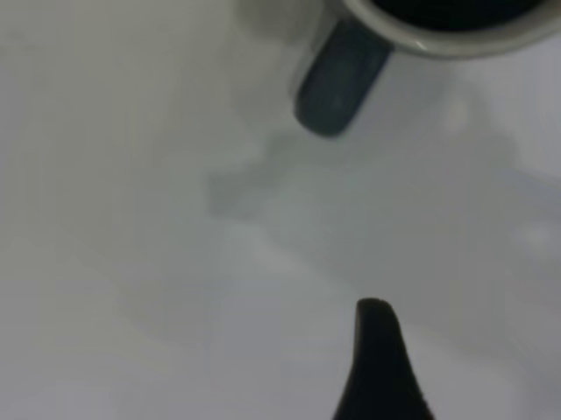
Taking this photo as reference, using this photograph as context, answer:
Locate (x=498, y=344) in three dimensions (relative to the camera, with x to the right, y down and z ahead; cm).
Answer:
(10.8, 6.5, 27.6)

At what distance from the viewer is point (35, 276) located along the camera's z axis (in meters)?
0.29

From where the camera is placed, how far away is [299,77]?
9.31 inches

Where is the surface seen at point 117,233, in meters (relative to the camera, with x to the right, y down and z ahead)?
(-0.087, 0.009, 0.277)

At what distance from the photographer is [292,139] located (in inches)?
9.75

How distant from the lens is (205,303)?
0.29 meters

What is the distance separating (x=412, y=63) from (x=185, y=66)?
0.10 metres

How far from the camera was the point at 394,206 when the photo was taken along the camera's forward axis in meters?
0.25

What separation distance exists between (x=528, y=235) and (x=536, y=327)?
51 millimetres

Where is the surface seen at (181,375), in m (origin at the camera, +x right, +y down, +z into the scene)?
(-0.060, 0.092, 0.309)

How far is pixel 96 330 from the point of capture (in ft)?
0.99

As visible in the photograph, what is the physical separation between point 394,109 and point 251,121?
6.4 cm

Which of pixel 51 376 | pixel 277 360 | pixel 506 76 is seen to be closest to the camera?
pixel 506 76

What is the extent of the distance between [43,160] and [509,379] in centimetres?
26.2

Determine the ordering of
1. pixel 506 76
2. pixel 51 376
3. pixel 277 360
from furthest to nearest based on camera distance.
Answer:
pixel 51 376 → pixel 277 360 → pixel 506 76

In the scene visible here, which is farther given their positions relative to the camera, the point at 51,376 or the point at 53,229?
the point at 51,376

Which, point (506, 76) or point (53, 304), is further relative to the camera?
point (53, 304)

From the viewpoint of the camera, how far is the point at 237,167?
0.840ft

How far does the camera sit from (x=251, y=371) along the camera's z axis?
0.30 m

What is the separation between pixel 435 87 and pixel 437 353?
138 mm

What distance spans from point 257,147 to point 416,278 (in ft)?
0.34

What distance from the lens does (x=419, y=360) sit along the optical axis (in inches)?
11.26

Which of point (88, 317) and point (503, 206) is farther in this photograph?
point (88, 317)
